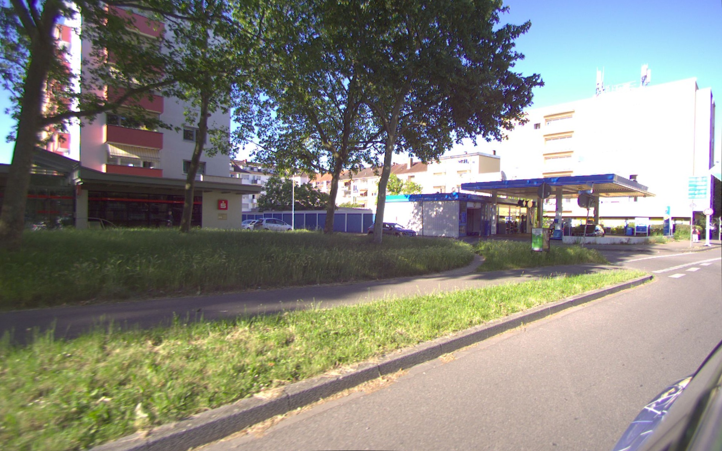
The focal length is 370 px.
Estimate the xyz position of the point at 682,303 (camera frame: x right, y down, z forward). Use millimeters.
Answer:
(6261, 1524, 7163)

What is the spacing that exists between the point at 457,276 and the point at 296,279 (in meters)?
3.95

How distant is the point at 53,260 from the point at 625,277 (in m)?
13.0

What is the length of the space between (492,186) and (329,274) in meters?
32.4

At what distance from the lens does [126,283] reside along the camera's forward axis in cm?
667

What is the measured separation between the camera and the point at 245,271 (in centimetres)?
778

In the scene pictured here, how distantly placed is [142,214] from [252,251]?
22.3 meters

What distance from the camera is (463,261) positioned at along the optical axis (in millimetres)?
12153

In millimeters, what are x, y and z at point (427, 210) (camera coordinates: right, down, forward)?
(7167, -1013, 37501)

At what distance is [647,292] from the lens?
27.3ft

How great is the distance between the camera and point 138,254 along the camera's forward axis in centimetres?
844

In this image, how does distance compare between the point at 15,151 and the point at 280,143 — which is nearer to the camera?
the point at 15,151

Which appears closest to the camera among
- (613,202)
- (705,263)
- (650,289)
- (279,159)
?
(650,289)

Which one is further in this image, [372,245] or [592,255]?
[592,255]

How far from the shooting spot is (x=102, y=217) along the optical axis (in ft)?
82.4

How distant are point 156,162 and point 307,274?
27.1 metres

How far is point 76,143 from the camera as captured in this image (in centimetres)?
2748

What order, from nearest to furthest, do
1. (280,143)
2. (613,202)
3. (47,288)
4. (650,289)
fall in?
1. (47,288)
2. (650,289)
3. (280,143)
4. (613,202)

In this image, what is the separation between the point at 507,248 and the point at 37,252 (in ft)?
46.2

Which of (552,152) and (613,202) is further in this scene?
(552,152)

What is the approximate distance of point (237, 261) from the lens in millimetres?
8174

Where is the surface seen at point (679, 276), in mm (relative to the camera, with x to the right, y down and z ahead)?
(9705, 1607, 11216)

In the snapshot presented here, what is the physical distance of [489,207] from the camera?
38.8 metres
